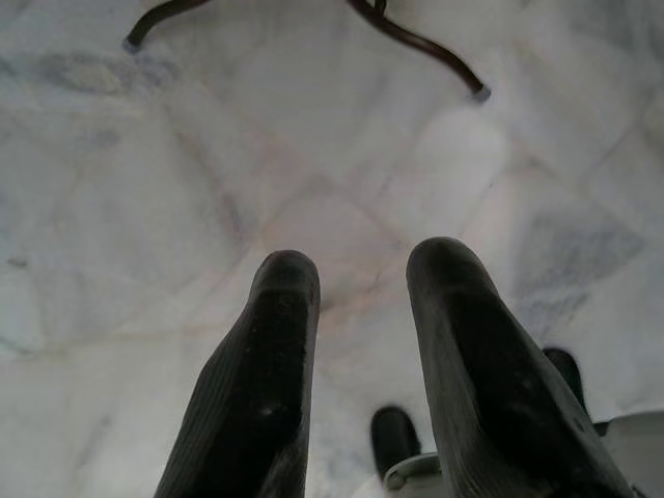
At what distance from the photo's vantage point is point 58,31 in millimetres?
825

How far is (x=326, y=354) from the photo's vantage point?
2.184 ft

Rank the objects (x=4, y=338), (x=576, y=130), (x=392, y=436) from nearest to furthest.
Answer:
(x=392, y=436) → (x=4, y=338) → (x=576, y=130)

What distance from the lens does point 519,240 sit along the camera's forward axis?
68.6 cm

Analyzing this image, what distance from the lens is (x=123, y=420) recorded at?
66.1 centimetres

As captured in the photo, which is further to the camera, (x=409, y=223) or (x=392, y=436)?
(x=409, y=223)

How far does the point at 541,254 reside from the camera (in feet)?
2.23

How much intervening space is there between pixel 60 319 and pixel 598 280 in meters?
0.87

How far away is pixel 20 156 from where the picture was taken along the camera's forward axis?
2.547 feet

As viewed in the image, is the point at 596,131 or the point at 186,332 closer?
the point at 186,332

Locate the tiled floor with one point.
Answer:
(208, 157)

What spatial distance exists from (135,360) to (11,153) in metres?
0.47

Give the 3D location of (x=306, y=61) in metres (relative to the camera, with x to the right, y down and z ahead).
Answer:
(-0.057, -0.358, 0.801)

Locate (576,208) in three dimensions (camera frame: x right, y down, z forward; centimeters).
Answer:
(39.6, -7.0, 69.5)

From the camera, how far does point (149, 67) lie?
2.564ft

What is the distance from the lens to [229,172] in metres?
0.72

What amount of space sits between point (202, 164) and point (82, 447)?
0.49 meters

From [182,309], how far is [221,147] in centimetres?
28.3
